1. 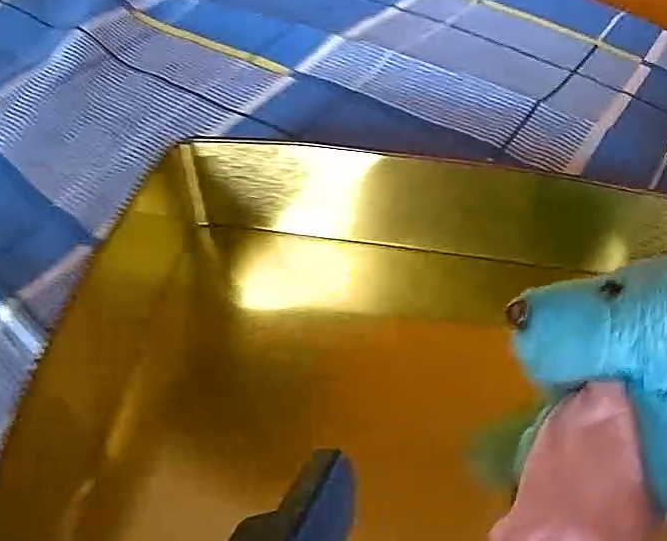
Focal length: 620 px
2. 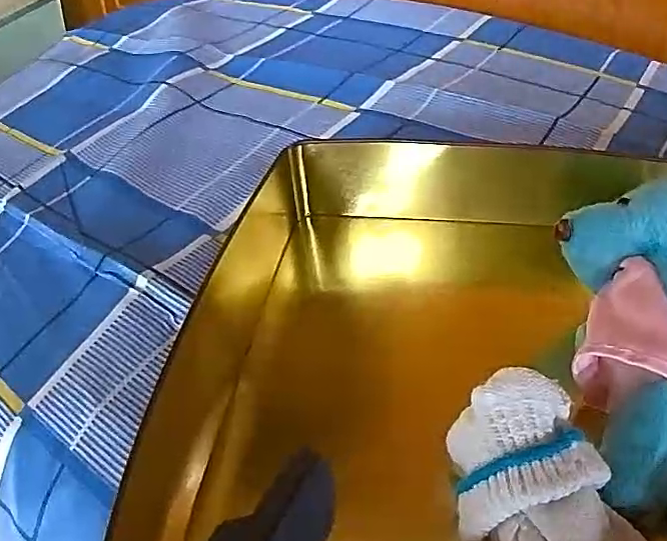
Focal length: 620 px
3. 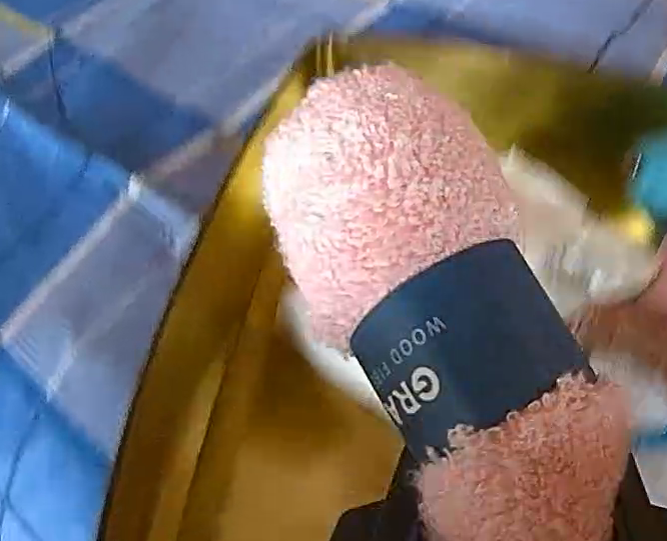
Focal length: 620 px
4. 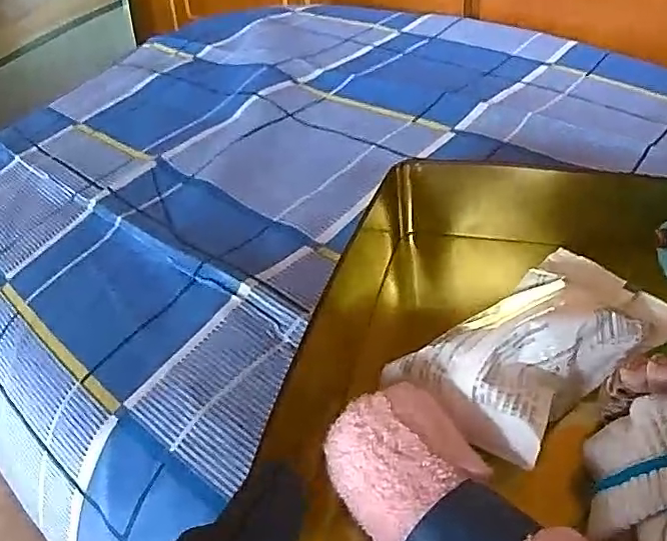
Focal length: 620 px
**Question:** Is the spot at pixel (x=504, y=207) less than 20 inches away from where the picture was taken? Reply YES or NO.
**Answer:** YES.

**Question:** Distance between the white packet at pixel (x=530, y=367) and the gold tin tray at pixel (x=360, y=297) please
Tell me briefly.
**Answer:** That's roughly 3.7 inches.

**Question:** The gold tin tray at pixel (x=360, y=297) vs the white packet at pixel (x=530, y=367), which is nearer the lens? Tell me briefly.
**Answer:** The white packet is closest.

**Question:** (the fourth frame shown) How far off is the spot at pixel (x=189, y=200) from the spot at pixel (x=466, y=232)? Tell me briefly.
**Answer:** My estimate is 7.5 inches.

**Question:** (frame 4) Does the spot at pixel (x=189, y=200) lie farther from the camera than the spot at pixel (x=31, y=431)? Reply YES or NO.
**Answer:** YES.

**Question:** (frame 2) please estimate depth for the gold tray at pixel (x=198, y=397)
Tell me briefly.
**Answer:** Its depth is about 9.6 inches.

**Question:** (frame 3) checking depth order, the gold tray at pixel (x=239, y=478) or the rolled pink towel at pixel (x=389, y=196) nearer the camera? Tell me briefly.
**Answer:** The closer one is the rolled pink towel.

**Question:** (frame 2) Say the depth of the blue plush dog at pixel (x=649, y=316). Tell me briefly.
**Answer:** Depth: 8.1 inches.

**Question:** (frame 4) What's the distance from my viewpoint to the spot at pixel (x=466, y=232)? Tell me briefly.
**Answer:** 13.7 inches or so.

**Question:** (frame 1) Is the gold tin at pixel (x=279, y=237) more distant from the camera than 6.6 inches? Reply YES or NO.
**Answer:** YES.

